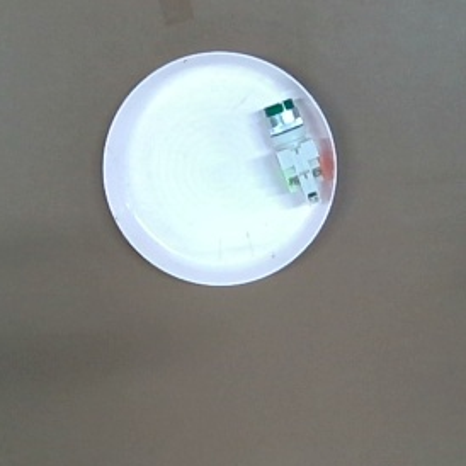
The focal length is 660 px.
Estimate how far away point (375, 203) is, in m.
0.54
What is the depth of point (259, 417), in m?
0.58
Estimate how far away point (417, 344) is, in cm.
56.6
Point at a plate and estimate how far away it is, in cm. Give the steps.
Location: (201, 201)
Edge pixels: (209, 52), (229, 284)
Size in pixels = √((229 − 209)² + (284 − 52)²) = 233 px
True size ≈ 18.7 cm
Depth = focal length × true size ÷ size in pixels = 660 × 18.7 ÷ 233 = 53.0 cm
